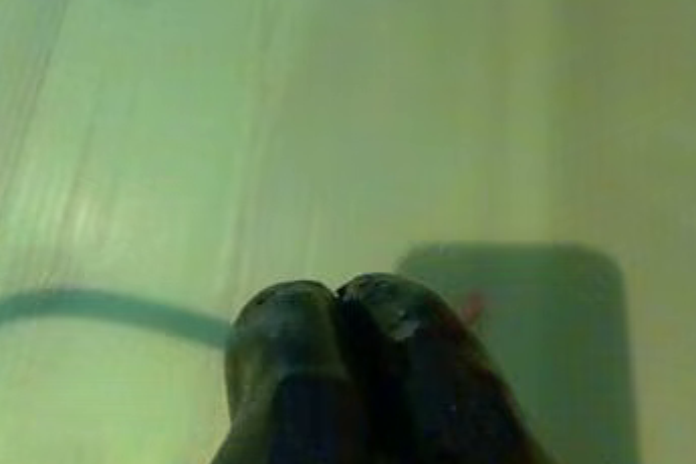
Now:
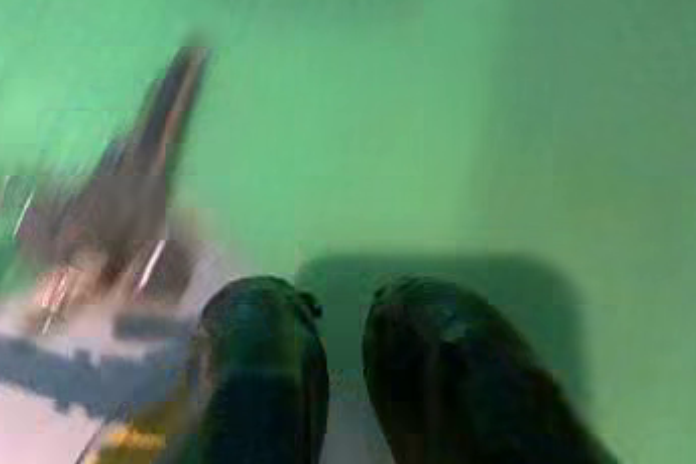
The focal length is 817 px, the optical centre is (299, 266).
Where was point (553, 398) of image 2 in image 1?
on the gripper
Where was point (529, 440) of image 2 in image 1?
on the gripper
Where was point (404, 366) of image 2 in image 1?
on the gripper
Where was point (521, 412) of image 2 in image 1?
on the gripper
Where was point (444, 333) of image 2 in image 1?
on the gripper
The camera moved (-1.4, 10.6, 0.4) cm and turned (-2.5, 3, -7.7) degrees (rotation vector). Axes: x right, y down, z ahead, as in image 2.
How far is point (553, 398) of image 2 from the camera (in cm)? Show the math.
In image 1: it moves with the camera, so can't triangulate
Estimated depth: about 7.5 cm
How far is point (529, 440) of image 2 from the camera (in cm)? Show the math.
In image 1: it moves with the camera, so can't triangulate
Estimated depth: about 7.0 cm
